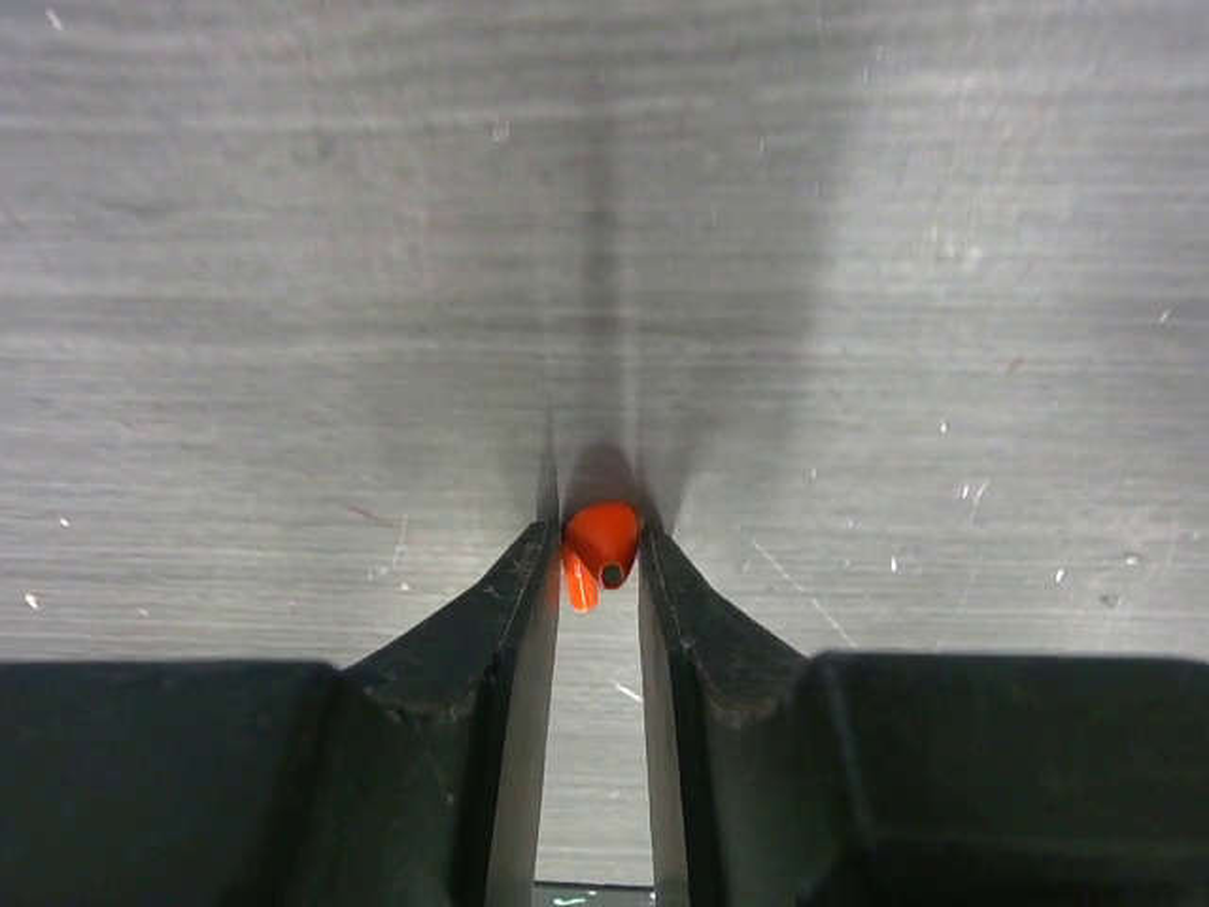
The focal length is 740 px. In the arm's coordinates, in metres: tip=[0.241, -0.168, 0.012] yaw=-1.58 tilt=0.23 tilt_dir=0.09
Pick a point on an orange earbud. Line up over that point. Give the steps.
Orange earbud: at (605, 539)
Where the gripper would land: (593, 540)
Error right in the picture ~ 0.002 m
Error up in the picture ~ 0.006 m
Picture right, in the arm's axes = (cos(yaw), sin(yaw)) = (cos(-1.58), sin(-1.58)) = (-0.009, -1.000)
Picture up, in the arm's axes = (-sin(yaw), cos(yaw)) = (1.000, -0.009)
Move = error right * picture right + error up * picture up = 0.002 * (-0.009, -1.000) + 0.006 * (1.000, -0.009) = (0.006, -0.002) m
Goal = tip + move = (0.241, -0.168) + (0.006, -0.002) = (0.247, -0.170) m
Length of the move = sqrt(0.006**2 + (-0.002)**2) = 0.006 m
Lined up before the move (within 0.02 m)? 0.006 < 0.02, so yes
